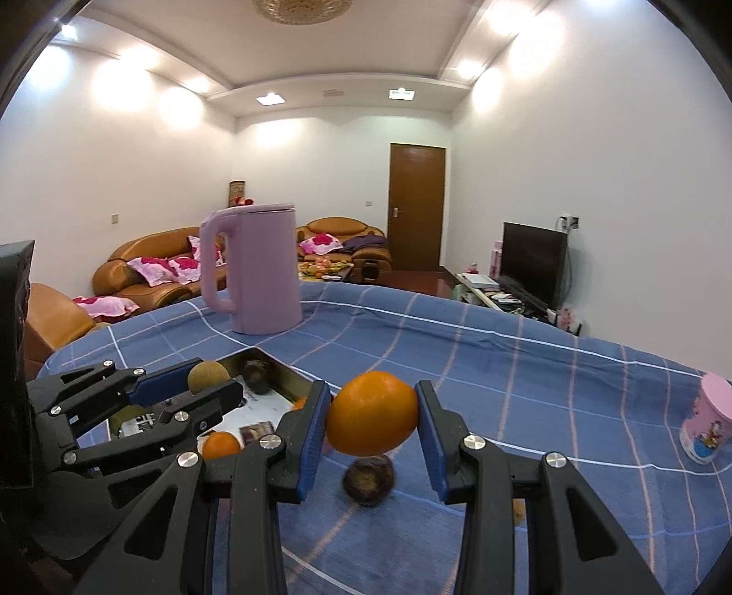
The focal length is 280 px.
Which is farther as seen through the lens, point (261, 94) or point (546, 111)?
point (261, 94)

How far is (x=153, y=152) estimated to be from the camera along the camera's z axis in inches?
80.27

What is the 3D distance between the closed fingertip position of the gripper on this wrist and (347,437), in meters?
0.03

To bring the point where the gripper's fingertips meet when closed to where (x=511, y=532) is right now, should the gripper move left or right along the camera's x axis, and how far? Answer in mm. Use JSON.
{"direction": "right", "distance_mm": 29}

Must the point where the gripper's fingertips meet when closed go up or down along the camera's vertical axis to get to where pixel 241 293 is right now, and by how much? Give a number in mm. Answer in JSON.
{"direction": "up", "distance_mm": 72}

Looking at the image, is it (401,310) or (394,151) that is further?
(394,151)

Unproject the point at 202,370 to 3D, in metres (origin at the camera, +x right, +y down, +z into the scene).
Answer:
(-0.098, 0.032, 0.142)

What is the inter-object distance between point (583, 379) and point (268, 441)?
38.5cm

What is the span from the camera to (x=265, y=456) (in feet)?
0.23

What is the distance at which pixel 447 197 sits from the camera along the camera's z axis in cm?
406.2

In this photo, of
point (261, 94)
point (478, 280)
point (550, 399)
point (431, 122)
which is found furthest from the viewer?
point (431, 122)

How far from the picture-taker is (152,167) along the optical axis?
2.10m

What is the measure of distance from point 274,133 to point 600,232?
15.002 feet

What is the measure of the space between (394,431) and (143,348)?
450mm

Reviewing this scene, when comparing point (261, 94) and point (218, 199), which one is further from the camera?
point (218, 199)

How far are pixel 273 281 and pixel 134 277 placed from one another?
225.9 cm

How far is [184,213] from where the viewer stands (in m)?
2.88

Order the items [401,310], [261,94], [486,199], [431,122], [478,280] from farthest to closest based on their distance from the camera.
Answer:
1. [431,122]
2. [261,94]
3. [486,199]
4. [478,280]
5. [401,310]

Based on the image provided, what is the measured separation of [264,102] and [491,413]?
15.816 feet

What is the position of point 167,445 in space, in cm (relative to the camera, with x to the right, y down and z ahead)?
(-8.5, 5.5, 8.6)

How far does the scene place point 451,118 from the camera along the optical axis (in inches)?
141.28

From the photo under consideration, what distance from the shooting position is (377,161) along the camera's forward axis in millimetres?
3886

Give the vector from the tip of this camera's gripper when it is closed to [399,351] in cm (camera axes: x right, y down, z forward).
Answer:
(4.2, 1.6, 27.5)

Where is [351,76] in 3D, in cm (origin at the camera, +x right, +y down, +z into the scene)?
(-22.8, -298.9, 257.6)

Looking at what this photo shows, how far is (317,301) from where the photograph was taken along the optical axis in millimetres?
534

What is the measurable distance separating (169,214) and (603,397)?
380.2cm

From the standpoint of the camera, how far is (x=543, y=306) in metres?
1.41
